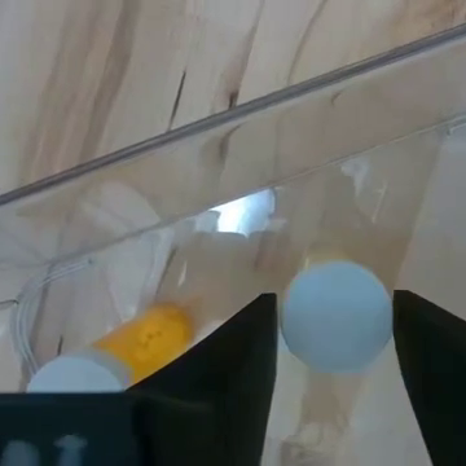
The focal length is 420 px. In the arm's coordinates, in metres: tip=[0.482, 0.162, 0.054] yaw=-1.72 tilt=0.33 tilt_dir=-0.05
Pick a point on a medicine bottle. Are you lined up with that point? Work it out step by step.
Medicine bottle: pixel (337, 317)
Going straight down, the gripper lands at: (332, 310)
Gap right in the image ≈ 0.001 m
Gap up in the image ≈ 0.000 m
Image right, in the arm's axes = (cos(yaw), sin(yaw)) = (cos(-1.72), sin(-1.72)) = (-0.149, -0.989)
Image up, in the arm's axes = (-sin(yaw), cos(yaw)) = (0.989, -0.149)
Move = gap right × image right + gap up × image up = 0.001 × (-0.149, -0.989) + 0.000 × (0.989, -0.149) = (0.000, -0.001) m
Goal = tip + move = (0.482, 0.162) + (0.000, -0.001) = (0.482, 0.161) m
Distance to move = √(0.000² + (-0.001)²) = 0.001 m
Lined up (within 0.02 m)? 0.001 < 0.02, so yes
